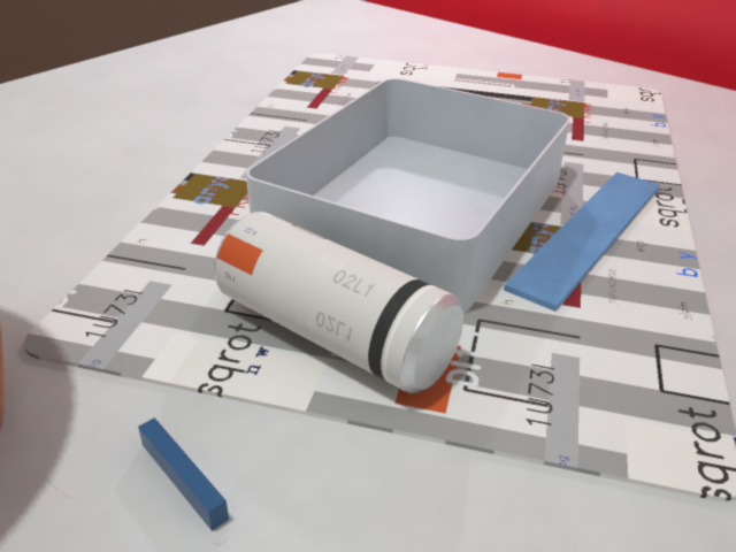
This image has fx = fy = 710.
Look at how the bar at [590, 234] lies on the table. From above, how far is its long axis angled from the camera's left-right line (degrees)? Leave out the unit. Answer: 54
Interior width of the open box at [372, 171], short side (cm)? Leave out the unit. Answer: 15.0
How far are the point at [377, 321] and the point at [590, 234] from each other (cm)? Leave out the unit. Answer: 21.0
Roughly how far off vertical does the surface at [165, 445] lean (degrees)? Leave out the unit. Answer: 89
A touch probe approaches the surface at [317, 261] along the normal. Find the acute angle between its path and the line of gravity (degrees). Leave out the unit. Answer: 17
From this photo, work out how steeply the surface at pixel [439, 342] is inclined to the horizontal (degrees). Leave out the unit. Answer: 90
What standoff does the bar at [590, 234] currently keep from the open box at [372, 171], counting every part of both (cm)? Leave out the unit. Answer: 1.1
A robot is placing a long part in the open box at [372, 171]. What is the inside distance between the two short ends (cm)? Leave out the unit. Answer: 20.0
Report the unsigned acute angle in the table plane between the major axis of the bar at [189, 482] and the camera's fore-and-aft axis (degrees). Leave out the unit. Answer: 43
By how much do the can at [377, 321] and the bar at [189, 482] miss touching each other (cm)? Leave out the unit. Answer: 8.1
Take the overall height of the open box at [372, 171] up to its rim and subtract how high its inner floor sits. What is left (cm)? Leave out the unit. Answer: 5.0
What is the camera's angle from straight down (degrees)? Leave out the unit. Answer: 54
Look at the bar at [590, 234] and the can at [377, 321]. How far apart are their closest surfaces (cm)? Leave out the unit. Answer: 7.2
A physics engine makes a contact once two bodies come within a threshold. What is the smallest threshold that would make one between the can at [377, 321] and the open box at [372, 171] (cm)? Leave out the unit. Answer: 1.2
